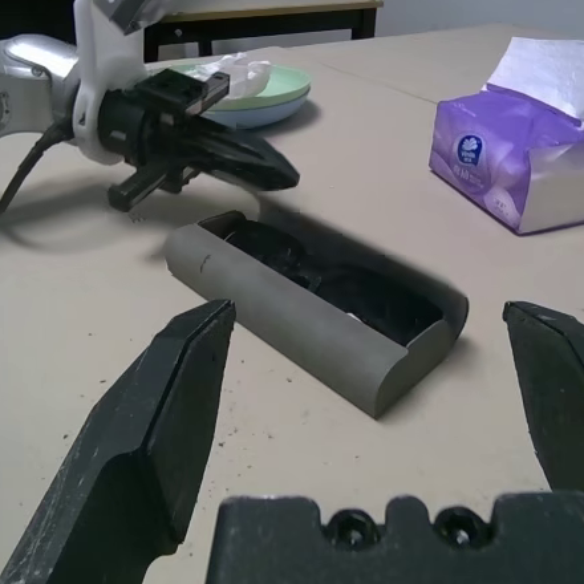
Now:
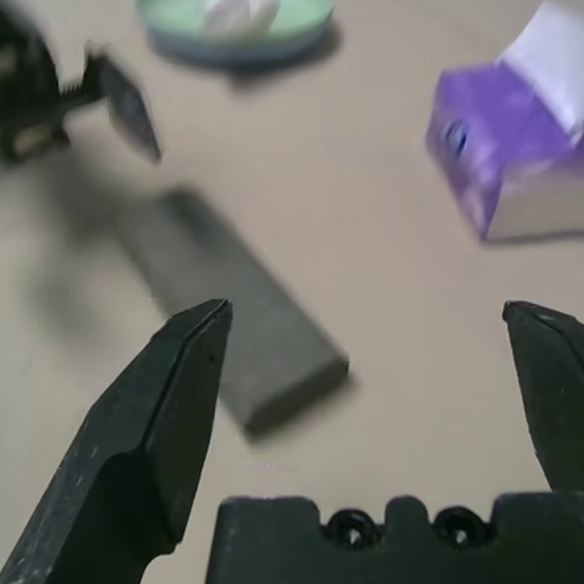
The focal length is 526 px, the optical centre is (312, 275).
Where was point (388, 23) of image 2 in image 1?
[355, 97]
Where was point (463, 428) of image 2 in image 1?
hidden
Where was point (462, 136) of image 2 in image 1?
[476, 143]
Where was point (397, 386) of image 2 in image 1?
[488, 358]
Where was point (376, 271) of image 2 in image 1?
[426, 270]
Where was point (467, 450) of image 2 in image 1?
out of view
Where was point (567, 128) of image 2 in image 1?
[572, 119]
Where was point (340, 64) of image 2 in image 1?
[326, 126]
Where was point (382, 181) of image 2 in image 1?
[401, 203]
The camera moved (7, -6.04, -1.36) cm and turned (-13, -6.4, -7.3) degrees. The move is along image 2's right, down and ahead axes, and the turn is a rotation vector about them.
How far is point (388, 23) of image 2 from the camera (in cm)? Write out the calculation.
Same point in image 1: (355, 97)
Lens distortion: small
Corrected for the turn = (355, 97) rotated by (13, 6.4, 7.3) degrees = (457, -42)
Parallax in x = 457 - 388 = 69 px
Pixels from centre = 457 - 312 = 145 px
Depth = (focal length · move right - pixels from centre · move ahead) / parallax = (526 · 7 - 145 · (-1.36)) / 69 = (3682 - (-197.2)) / 69 = 3879.2 / 69 = 56.2 cm
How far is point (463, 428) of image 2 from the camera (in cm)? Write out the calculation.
Same point in image 1: hidden, so can't triangulate
Depth ≈ 25.2 cm
